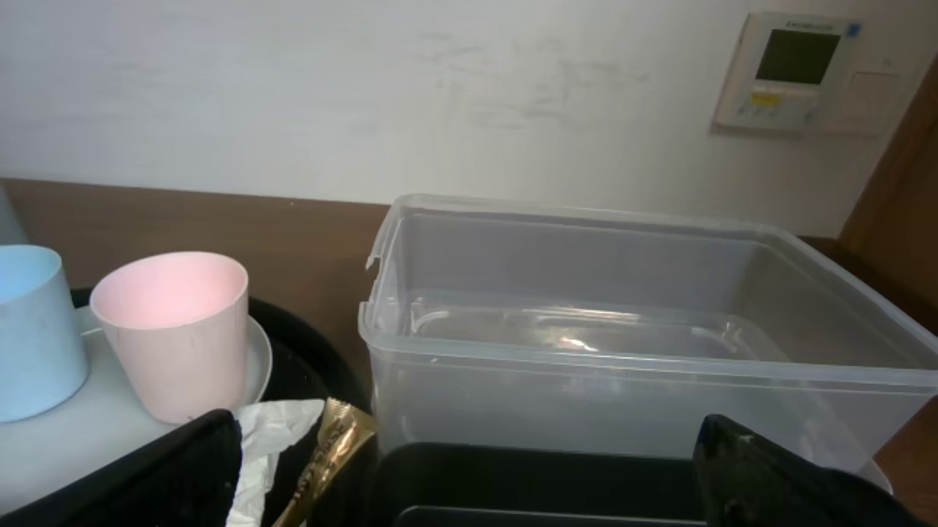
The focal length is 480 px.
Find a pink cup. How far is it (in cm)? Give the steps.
Location: (170, 300)
Opposite edges: (169, 253), (169, 422)
Size in the image = 422 − 253 = 169 px
Actual size ≈ 10.0 cm
Distance = focal length × actual size ÷ size in the image = 480 × 10.0 ÷ 169 = 28.4 cm
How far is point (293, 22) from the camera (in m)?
0.515
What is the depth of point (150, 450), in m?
0.073
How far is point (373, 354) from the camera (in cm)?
22.8
